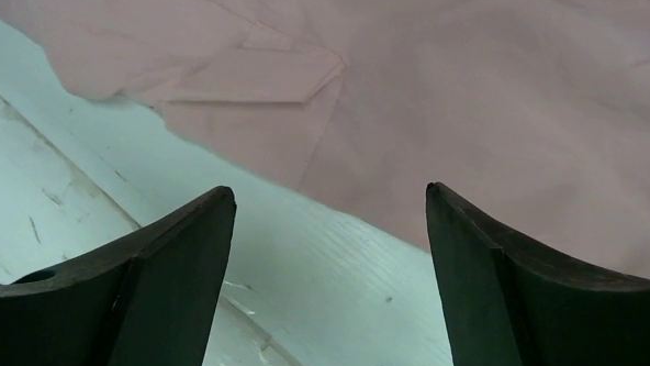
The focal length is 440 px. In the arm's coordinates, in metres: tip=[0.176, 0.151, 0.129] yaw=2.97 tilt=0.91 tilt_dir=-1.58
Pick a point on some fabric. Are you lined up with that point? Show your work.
Fabric: at (370, 35)
Going straight down, the gripper lands at: (373, 174)
Gap right in the picture: about 0.001 m
Gap up in the picture: about 0.077 m
Picture right, in the arm's axes = (cos(yaw), sin(yaw)) = (cos(2.97), sin(2.97)) = (-0.985, 0.171)
Picture up, in the arm's axes = (-sin(yaw), cos(yaw)) = (-0.171, -0.985)
Move = gap right * picture right + gap up * picture up = 0.001 * (-0.985, 0.171) + 0.077 * (-0.171, -0.985) = (-0.014, -0.076) m
Target = tip + move = (0.176, 0.151) + (-0.014, -0.076) = (0.162, 0.075) m
Length of the move = sqrt((-0.014)^2 + (-0.076)^2) = 0.077 m
Lined up (within 0.02 m)? 0.077 >= 0.02, so no
